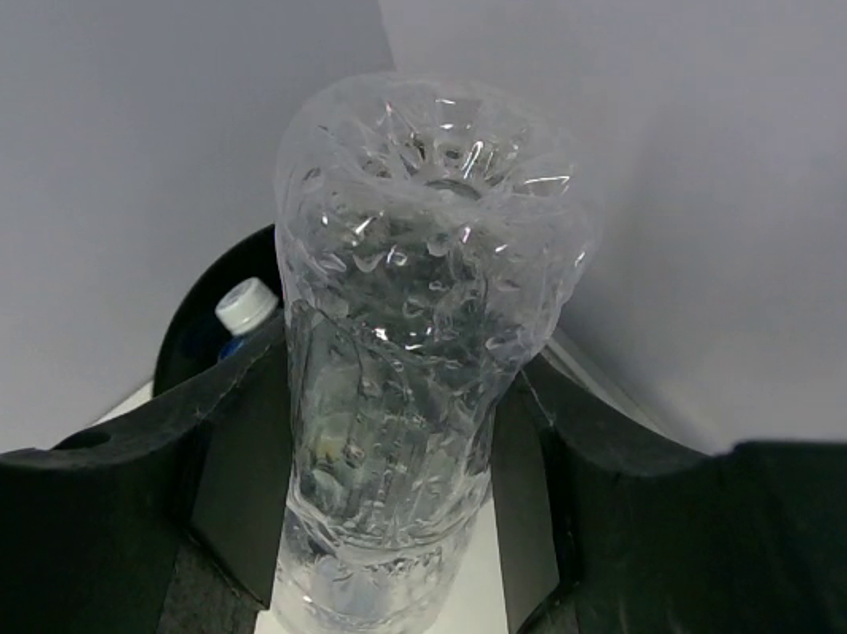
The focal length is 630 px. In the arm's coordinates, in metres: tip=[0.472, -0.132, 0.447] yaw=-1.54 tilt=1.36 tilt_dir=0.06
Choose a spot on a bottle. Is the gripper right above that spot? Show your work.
Bottle: at (250, 302)
Spot straight below the gripper: (393, 329)
Error right in the picture ≈ -0.116 m
Error up in the picture ≈ 0.080 m
Picture right, in the arm's axes = (cos(yaw), sin(yaw)) = (cos(-1.54), sin(-1.54)) = (0.031, -1.000)
Picture up, in the arm's axes = (-sin(yaw), cos(yaw)) = (1.000, 0.031)
Move = error right · picture right + error up · picture up = -0.116 · (0.031, -1.000) + 0.080 · (1.000, 0.031) = (0.076, 0.118) m
Target = tip + move = (0.472, -0.132) + (0.076, 0.118) = (0.548, -0.014) m
Length of the move = √(0.076² + 0.118²) = 0.140 m
Lined up (within 0.02 m)? 0.140 ≥ 0.02, so no
